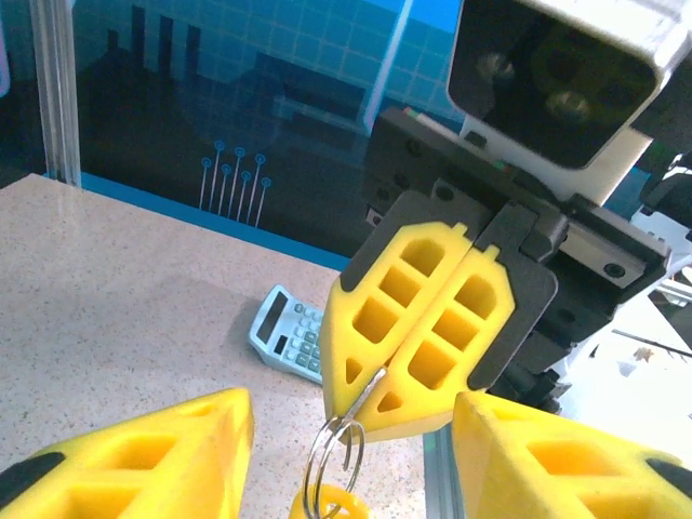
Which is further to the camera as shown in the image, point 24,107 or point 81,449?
point 24,107

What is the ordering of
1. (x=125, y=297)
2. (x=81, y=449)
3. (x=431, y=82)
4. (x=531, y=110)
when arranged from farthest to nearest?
(x=431, y=82) → (x=125, y=297) → (x=531, y=110) → (x=81, y=449)

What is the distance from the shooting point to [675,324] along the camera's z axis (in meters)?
1.076

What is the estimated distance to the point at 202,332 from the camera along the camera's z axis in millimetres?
551

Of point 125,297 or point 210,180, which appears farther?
point 210,180

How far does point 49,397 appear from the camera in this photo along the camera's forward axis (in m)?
0.425

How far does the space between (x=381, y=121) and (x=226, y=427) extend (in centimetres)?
10.5

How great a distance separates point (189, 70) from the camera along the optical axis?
0.660 m

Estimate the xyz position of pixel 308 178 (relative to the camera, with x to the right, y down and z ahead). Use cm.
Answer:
(-6.5, -13.9, 73.5)

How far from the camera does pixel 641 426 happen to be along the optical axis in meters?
0.659

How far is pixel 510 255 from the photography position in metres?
0.120

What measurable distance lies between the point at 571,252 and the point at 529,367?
55 mm

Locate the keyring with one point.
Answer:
(334, 463)

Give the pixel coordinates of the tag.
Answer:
[330,505]

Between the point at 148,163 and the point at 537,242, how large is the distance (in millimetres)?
778

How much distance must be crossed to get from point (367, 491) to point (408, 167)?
41.0cm

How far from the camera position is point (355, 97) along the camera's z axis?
2.142ft

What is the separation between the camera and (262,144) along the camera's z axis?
712mm

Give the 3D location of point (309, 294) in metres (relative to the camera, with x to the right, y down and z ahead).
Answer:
(-0.058, 0.057, 0.678)
